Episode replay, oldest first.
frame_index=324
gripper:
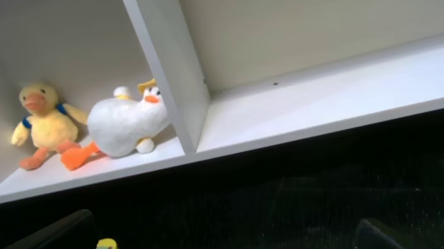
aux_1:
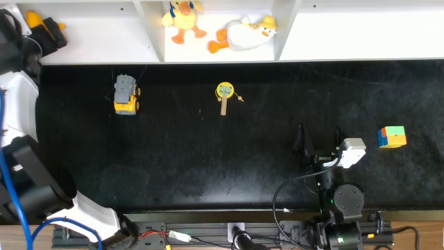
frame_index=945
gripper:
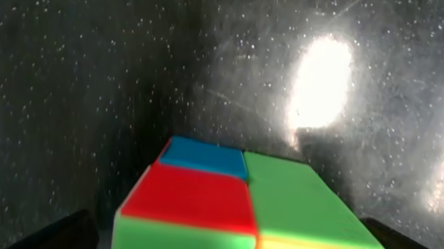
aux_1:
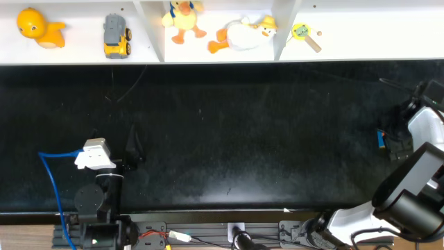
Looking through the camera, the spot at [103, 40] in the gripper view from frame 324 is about 0.426 m away.
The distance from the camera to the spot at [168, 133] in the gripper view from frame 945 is 0.096 m.
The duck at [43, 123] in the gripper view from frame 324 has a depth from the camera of 0.432 m.
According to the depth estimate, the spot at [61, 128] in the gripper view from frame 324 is 0.440 m from the camera.
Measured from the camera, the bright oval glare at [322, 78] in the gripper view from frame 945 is 0.093 m away.
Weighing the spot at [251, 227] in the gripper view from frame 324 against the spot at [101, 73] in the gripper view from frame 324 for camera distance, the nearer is the spot at [251, 227] in the gripper view from frame 324.
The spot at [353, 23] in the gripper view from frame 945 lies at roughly 0.090 m from the camera.
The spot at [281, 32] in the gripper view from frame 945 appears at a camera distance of 0.090 m.
